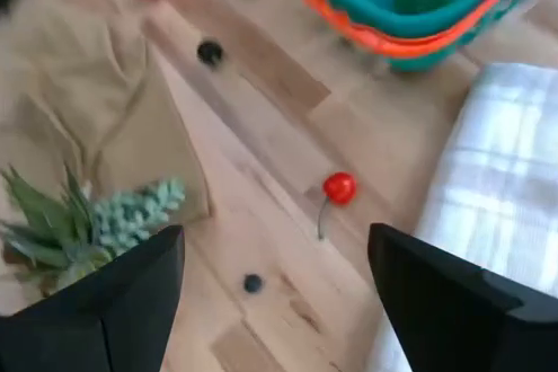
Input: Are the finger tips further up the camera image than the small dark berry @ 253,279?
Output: Yes.
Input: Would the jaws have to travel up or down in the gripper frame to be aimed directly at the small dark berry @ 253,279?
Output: Down.
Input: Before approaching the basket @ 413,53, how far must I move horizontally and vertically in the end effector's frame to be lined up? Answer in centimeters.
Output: Right 8.9 cm, then up 4.8 cm.
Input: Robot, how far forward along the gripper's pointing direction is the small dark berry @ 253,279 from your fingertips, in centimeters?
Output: About 15.1 cm.
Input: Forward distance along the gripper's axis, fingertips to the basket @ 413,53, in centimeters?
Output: About 13.5 cm.
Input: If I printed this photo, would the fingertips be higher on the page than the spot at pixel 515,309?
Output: Yes.
